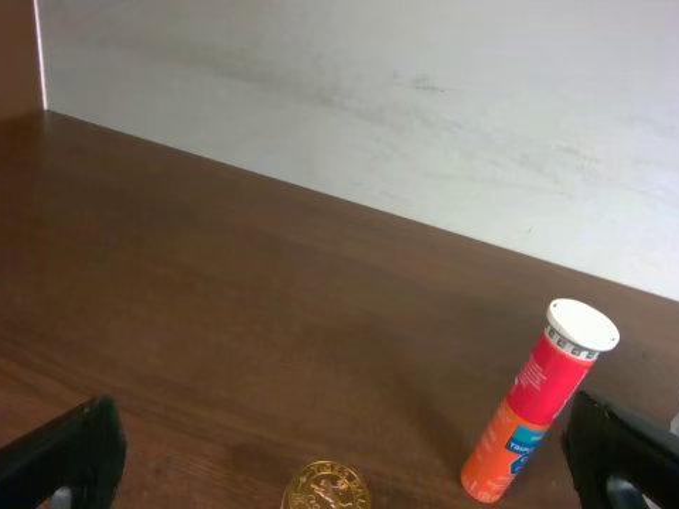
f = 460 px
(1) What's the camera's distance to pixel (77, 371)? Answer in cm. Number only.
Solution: 29.9
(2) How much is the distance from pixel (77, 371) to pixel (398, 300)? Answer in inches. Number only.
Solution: 10.8
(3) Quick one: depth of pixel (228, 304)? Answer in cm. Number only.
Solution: 38.9
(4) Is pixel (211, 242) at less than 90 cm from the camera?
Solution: Yes.
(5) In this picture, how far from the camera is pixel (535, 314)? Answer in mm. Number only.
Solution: 483
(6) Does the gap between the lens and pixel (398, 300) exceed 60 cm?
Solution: No.
